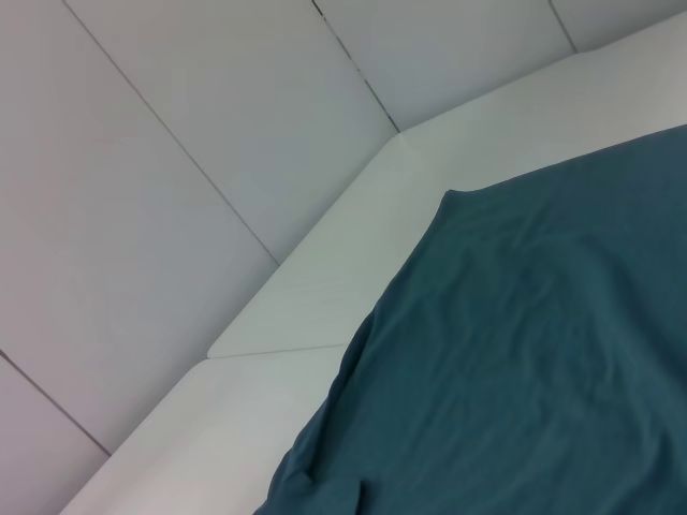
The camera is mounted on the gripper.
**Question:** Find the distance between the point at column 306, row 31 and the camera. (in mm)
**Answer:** 1127

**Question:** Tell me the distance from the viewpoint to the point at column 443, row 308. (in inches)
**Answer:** 24.0

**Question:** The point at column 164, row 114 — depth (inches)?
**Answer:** 38.2

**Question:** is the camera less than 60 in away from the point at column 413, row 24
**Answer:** Yes.

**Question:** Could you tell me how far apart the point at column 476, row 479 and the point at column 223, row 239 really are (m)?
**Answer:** 0.691

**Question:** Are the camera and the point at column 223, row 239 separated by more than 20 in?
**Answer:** Yes.

